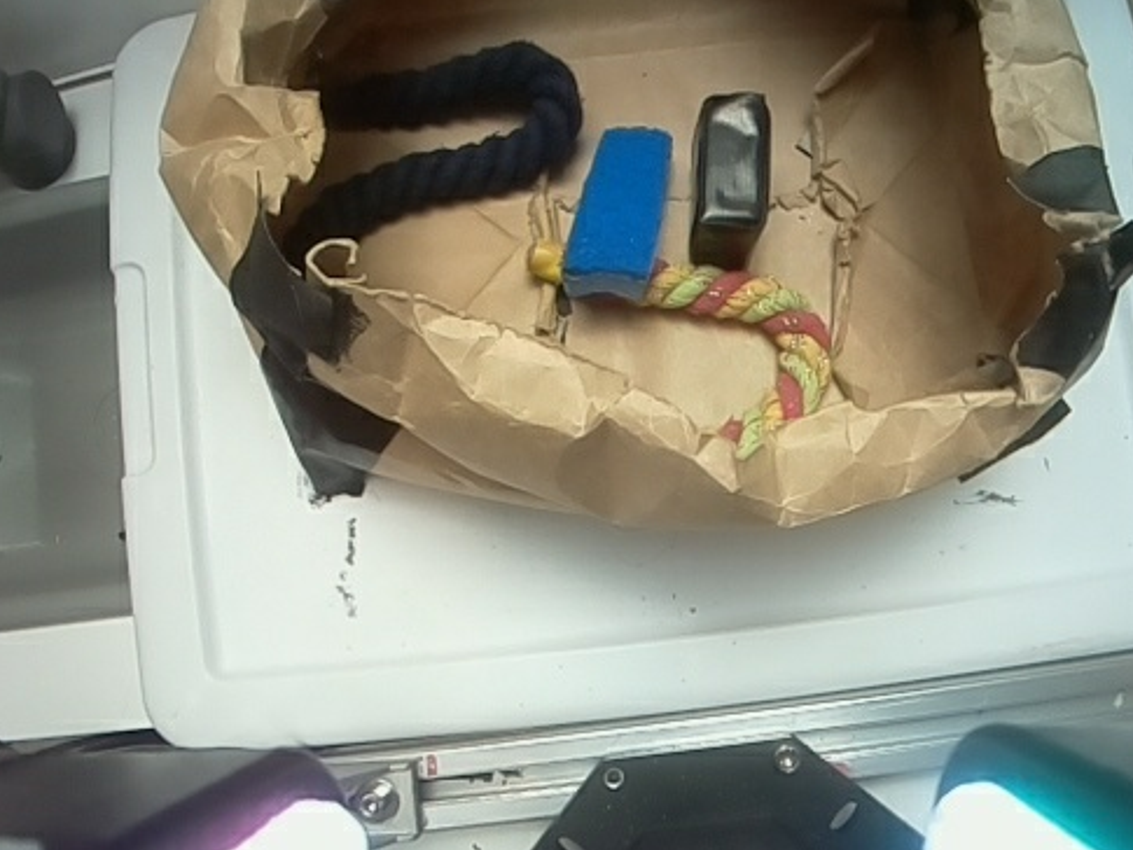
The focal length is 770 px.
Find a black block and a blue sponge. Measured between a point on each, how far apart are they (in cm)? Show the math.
Black block: pixel (730, 178), depth: about 25.1 cm
Blue sponge: pixel (615, 204), depth: about 25.7 cm
Difference across the image: about 3.8 cm
Depth difference = 25.7 - 25.1 = 0.6 cm
Distance = sqrt(difference across the image^2 + depth difference^2) = sqrt(3.8^2 + 0.6^2) = 3.8 cm
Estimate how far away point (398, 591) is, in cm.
28.1
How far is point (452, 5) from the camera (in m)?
0.275
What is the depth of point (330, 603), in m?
0.282
